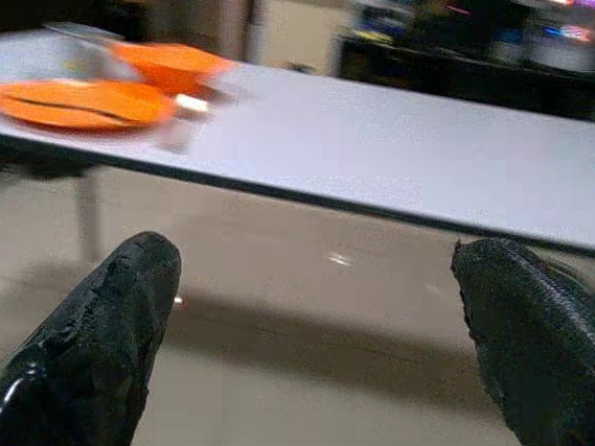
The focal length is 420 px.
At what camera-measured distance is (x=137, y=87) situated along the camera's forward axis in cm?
62.2

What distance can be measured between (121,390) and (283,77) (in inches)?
34.78

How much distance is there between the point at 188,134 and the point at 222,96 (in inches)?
8.31

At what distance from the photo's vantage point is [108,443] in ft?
0.216

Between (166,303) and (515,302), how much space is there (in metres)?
0.070

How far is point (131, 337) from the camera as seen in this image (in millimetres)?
71

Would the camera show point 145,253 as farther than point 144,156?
No

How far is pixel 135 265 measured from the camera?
0.258 ft

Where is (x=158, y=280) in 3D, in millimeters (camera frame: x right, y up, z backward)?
(-28, -12, -85)

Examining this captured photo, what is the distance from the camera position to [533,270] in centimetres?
7.8

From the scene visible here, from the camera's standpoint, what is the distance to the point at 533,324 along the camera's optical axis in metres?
0.072

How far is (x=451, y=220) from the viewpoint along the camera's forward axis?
17.67 inches

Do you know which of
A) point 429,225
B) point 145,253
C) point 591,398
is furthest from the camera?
point 429,225

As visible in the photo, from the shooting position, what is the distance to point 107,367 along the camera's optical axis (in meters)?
0.064

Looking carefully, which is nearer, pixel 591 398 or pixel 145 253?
pixel 591 398

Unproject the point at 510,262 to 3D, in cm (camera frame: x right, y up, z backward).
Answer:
(4.1, -0.8, -8.2)

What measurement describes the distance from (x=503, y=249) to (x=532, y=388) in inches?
1.07

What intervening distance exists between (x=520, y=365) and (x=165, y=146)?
0.463 meters

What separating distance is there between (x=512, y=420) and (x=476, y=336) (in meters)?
0.019

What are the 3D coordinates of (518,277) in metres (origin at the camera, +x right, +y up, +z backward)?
(0.040, -0.010, -0.078)

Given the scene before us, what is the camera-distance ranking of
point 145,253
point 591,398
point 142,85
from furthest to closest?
point 142,85 → point 145,253 → point 591,398

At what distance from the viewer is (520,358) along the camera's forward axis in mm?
77

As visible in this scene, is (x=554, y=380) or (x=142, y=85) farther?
(x=142, y=85)
